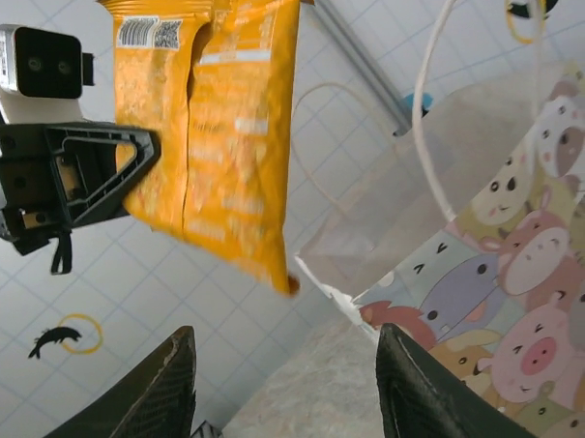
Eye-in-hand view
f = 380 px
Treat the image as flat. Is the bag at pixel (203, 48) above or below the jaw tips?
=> above
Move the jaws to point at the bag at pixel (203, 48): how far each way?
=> 38 mm left and 62 mm up
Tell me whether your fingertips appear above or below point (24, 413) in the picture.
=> above
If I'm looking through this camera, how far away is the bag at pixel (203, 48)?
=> 172 mm
